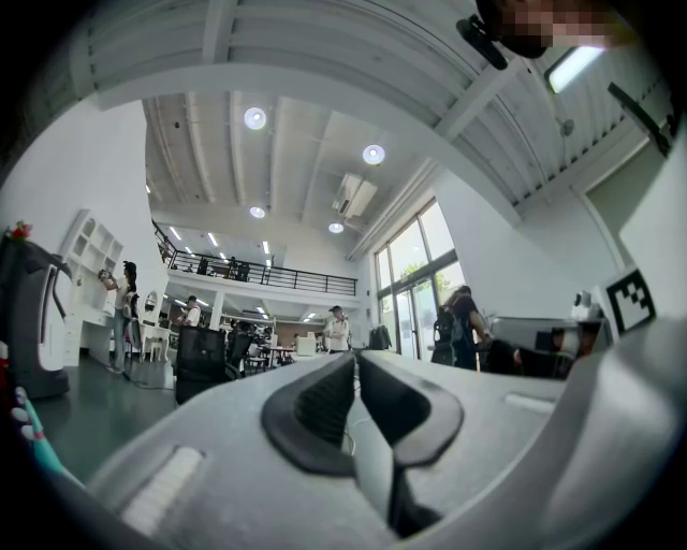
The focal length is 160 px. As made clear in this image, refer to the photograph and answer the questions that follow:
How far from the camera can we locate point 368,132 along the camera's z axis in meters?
3.438

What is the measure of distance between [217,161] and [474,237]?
7414 millimetres

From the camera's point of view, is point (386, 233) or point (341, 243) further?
point (341, 243)

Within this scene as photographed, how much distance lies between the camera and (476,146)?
45.44 inches

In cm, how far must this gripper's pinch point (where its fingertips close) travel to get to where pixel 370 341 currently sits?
485.1

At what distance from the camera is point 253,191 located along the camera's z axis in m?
5.194

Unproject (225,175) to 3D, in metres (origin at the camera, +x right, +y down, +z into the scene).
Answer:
(-4.406, -3.368, 4.347)

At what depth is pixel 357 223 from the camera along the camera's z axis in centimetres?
594.7

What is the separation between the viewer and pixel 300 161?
432.8 cm

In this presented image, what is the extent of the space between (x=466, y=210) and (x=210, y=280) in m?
7.185

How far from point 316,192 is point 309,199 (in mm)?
337

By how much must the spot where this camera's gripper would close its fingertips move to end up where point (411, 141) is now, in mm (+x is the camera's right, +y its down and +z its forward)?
(453, -1058, 898)

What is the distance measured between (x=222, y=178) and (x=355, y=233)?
18.731 feet

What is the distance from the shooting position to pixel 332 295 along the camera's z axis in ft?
19.380

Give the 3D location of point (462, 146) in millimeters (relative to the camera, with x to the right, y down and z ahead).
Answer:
(987, -1120, 1064)

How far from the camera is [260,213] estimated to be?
4.607 meters

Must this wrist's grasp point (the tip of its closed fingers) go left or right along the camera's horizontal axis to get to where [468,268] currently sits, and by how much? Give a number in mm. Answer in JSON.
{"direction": "right", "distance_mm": 2056}

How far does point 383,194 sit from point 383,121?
15.420ft

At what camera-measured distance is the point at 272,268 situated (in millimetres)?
5594

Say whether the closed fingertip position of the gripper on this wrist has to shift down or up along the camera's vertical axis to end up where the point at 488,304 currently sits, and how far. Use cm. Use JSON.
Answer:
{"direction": "down", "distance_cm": 46.5}

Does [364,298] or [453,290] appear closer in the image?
[453,290]

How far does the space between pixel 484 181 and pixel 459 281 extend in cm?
225.8

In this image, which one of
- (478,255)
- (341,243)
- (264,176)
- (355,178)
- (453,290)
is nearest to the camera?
(478,255)

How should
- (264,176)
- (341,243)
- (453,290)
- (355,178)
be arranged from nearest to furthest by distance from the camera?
(453,290) → (355,178) → (264,176) → (341,243)

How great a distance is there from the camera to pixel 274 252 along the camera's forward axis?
681.7cm

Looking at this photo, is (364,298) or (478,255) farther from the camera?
(364,298)

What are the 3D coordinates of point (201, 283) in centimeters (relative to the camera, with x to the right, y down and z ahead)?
(-494.9, 38.1, 420.4)
